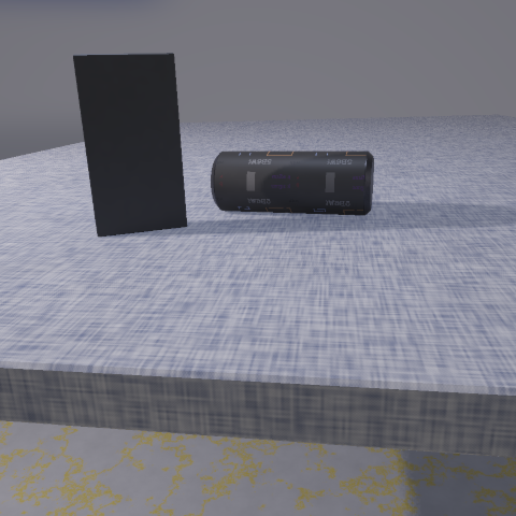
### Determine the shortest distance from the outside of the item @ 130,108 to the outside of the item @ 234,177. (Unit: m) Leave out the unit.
0.030

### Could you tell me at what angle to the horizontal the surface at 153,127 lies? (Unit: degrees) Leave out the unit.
90

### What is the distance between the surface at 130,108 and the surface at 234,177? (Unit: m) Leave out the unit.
0.101

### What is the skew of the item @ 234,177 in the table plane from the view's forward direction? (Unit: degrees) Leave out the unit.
74

